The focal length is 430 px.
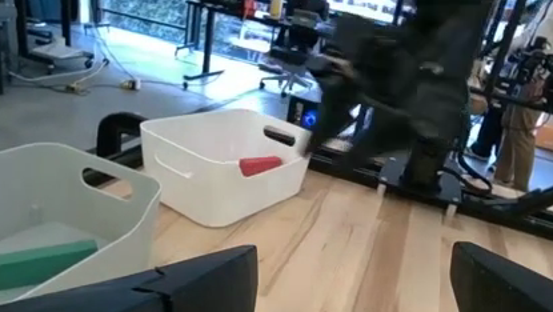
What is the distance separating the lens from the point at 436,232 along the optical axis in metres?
0.552

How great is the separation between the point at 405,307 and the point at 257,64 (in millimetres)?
4240

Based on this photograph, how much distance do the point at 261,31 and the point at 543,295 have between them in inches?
174.71

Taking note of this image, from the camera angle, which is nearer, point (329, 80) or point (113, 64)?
point (329, 80)

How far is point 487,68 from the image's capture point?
2.134m

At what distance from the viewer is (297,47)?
368.0 cm

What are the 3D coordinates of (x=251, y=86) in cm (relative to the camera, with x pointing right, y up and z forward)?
(-23.6, 68.1, 435.9)

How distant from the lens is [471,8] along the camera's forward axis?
0.369 metres

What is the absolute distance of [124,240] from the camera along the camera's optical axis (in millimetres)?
333

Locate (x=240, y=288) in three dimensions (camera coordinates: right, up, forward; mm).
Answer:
(-7, -28, 89)

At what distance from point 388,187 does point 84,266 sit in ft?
1.477

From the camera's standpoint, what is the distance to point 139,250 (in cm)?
35.9

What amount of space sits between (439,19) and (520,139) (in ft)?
8.908

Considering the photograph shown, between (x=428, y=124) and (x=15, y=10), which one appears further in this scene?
(x=15, y=10)

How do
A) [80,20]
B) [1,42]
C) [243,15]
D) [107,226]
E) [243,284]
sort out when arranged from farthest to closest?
[80,20] > [243,15] > [1,42] > [107,226] > [243,284]

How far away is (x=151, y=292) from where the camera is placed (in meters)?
0.063

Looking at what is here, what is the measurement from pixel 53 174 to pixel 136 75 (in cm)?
385.8

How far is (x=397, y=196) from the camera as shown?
0.640 meters

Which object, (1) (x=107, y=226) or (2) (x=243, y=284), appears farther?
(1) (x=107, y=226)

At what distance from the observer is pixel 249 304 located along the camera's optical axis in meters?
0.096

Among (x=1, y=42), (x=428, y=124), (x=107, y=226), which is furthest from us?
(x=1, y=42)

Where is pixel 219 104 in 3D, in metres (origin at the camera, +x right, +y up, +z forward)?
(-0.468, 0.422, 3.715)

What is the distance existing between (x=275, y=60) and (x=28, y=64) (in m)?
1.943
